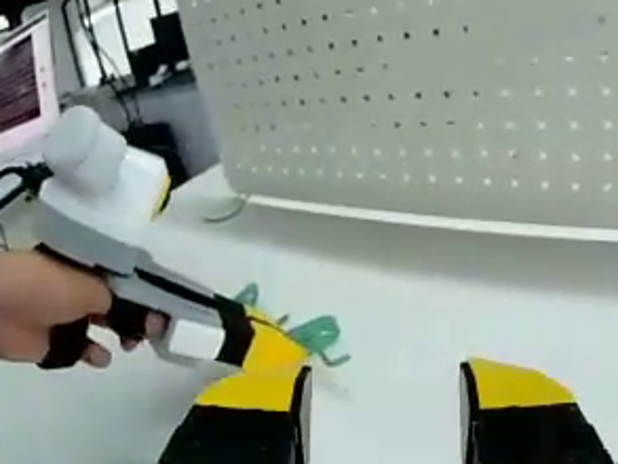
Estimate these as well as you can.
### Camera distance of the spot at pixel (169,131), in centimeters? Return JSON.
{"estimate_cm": 251.8}

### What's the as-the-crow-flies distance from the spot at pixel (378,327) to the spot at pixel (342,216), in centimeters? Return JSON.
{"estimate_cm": 18.6}

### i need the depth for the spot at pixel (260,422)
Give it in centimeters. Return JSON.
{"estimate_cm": 8.2}

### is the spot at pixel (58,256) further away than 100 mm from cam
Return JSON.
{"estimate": true}

